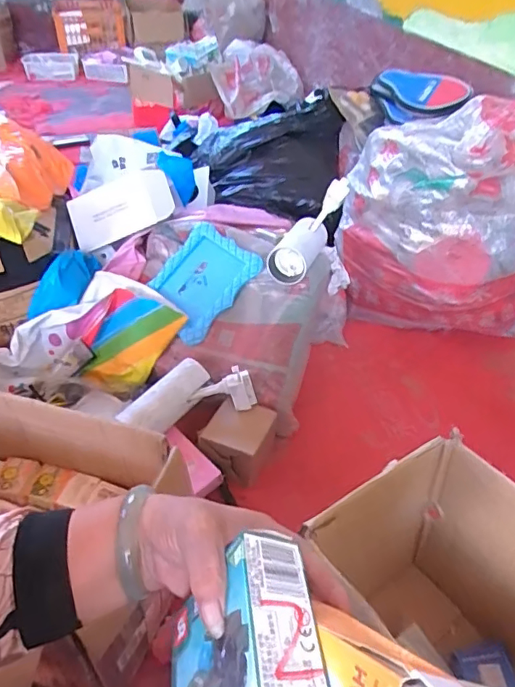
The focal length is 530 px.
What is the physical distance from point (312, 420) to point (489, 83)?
3.359 feet

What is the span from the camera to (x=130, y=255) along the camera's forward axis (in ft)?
3.869

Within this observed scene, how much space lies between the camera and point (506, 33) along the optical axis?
1.326 meters

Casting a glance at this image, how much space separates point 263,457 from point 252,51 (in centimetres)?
219.1

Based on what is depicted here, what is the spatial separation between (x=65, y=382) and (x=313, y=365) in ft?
1.797

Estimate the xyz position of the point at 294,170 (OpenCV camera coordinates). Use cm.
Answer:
(9.9, -46.9, 143.0)

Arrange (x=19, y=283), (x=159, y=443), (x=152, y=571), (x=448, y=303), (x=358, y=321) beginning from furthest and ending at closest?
1. (x=358, y=321)
2. (x=448, y=303)
3. (x=19, y=283)
4. (x=159, y=443)
5. (x=152, y=571)

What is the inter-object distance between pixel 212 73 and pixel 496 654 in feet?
7.304

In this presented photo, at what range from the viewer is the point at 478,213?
1.035 metres

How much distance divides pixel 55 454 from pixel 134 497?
0.405m

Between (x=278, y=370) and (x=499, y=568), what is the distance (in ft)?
1.604

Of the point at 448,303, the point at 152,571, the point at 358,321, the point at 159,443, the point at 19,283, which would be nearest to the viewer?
the point at 152,571

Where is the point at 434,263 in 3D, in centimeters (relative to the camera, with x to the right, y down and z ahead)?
(37.2, -16.8, 110.4)

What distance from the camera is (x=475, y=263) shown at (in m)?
1.094

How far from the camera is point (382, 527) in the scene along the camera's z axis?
0.649m

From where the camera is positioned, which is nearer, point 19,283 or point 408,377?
point 19,283

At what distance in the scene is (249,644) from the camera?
252 millimetres

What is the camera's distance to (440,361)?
3.919ft

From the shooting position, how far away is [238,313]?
1.072 metres

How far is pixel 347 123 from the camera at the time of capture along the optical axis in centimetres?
144.5

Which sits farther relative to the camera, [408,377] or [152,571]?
[408,377]

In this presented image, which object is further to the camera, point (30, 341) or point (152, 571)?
point (30, 341)

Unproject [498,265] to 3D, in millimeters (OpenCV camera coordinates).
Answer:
(500, -162, 1092)
